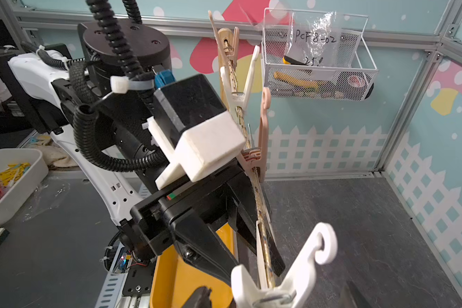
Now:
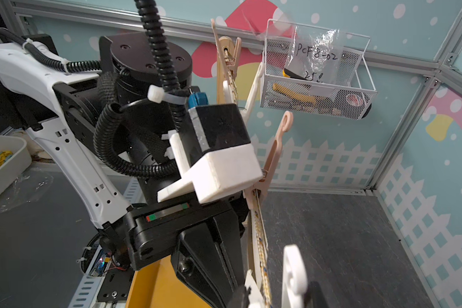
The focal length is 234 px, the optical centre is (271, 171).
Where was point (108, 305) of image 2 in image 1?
[133, 298]
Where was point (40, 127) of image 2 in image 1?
[61, 130]
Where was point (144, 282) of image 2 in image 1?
[165, 276]
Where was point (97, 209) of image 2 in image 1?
[114, 207]
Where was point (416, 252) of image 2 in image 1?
[429, 229]
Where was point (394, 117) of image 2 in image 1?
[398, 96]
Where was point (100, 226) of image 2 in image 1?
[118, 223]
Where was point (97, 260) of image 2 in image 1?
[118, 259]
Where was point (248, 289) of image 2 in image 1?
moved
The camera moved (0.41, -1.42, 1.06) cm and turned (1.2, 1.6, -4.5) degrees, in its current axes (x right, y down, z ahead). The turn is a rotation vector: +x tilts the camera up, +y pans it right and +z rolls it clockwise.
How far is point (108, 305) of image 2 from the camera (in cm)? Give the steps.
Same point in image 1: (133, 298)
Lens distortion: small, but non-square pixels can throw off triangulation
Estimated depth: about 48.5 cm
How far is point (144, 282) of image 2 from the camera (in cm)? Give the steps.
Same point in image 1: (165, 276)
Lens distortion: small, but non-square pixels can throw off triangulation
Estimated depth: about 49.8 cm
